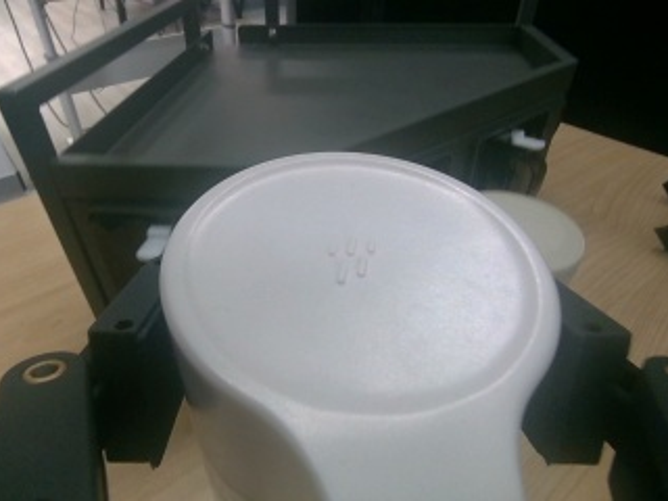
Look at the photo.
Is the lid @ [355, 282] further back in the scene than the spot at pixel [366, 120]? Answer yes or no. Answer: No.
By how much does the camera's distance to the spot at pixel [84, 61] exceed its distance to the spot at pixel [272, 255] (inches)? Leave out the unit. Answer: 5.1
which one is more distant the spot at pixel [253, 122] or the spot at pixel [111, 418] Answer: spot at pixel [253, 122]
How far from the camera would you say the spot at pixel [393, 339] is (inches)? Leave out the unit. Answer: 2.5
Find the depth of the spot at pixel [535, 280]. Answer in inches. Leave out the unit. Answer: 3.0
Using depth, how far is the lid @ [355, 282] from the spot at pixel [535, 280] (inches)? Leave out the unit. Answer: 1.1
